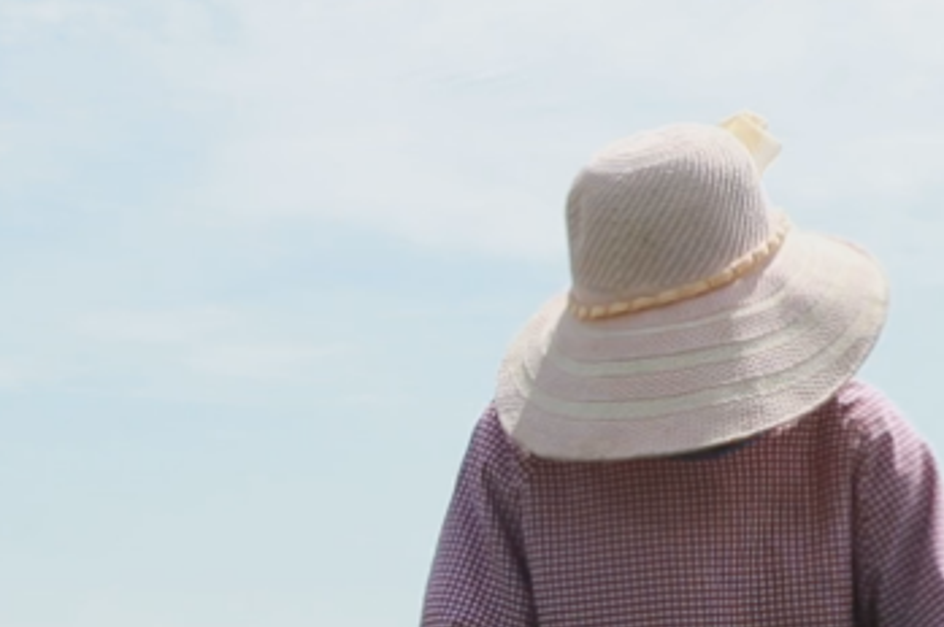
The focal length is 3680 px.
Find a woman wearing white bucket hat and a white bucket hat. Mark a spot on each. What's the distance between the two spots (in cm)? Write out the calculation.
Woman wearing white bucket hat: at (715, 620), depth ≈ 351.8 cm
White bucket hat: at (685, 306), depth ≈ 352.3 cm
Offset across the image ≈ 30.2 cm
Depth offset = 352.3 − 351.8 = 0.5 cm
Straight-line distance = √(offset across the image² + depth offset²) = √(30.2² + 0.5²) = 30.2 cm
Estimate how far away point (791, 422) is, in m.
3.514
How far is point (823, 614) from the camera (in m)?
3.528
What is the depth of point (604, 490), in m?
3.595
